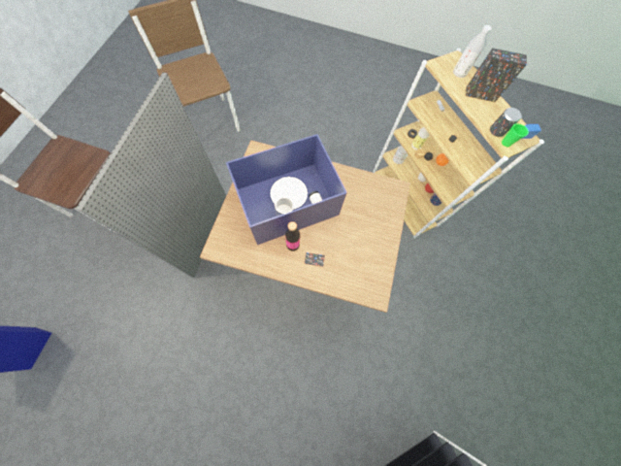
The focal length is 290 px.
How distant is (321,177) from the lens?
1.374 meters

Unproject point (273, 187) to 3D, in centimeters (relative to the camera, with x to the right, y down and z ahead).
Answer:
(-17.3, -20.9, 133.3)

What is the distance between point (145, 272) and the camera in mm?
2068

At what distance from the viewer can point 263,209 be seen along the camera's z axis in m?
1.329

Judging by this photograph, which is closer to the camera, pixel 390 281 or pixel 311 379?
pixel 390 281

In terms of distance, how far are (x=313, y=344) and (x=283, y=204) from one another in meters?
1.113

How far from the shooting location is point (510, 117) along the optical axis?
3.991 ft

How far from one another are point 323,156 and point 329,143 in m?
1.379

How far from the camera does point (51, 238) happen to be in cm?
212.2

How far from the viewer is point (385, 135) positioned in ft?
8.494

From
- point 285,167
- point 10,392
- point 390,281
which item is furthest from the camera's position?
point 10,392

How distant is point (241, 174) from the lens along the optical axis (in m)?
1.258

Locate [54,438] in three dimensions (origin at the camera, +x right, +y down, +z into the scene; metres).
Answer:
(-1.517, 1.217, 1.707)

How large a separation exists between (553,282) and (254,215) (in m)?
2.318

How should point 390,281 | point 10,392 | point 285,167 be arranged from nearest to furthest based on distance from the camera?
point 390,281
point 285,167
point 10,392

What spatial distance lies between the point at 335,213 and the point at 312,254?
0.212 meters

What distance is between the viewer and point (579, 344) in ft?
6.681

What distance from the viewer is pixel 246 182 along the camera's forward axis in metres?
1.330

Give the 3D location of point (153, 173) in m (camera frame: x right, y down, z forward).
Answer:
(-0.710, -0.271, 1.305)

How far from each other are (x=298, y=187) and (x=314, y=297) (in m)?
0.977

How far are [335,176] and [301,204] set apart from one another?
21.7cm

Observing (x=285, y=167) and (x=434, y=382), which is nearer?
(x=285, y=167)

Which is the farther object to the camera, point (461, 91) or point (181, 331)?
point (181, 331)
